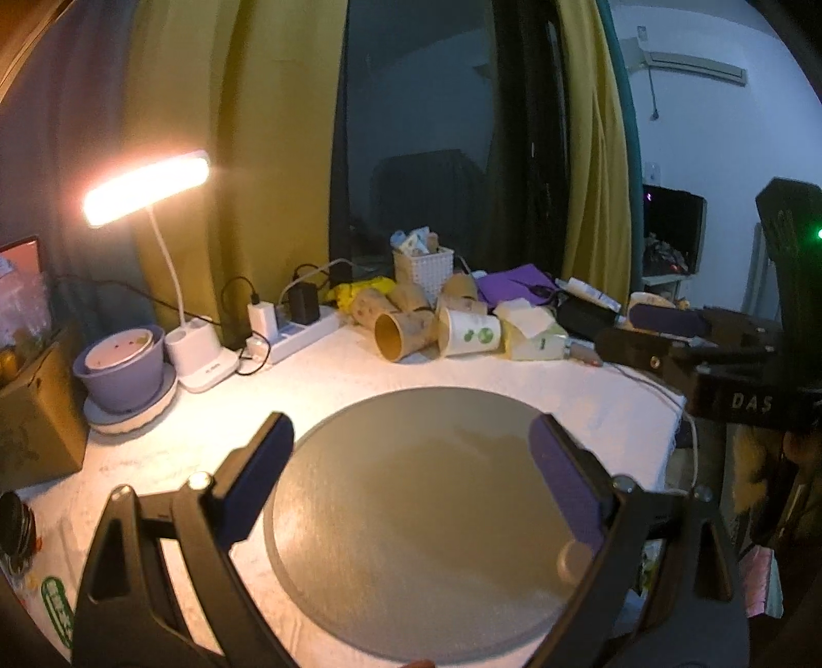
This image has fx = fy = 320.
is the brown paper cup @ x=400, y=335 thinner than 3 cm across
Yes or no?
No.
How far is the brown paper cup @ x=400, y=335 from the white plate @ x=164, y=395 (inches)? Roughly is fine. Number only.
14
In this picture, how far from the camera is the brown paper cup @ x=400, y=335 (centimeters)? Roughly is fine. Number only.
43
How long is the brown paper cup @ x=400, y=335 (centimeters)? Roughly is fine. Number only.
9
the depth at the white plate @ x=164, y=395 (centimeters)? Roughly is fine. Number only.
32
